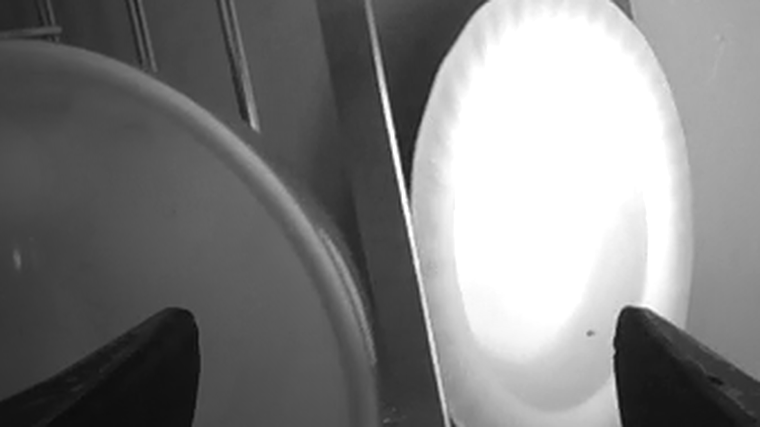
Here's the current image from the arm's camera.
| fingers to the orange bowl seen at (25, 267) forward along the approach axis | 2.6cm |
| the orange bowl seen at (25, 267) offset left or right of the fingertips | left: 7.8cm |
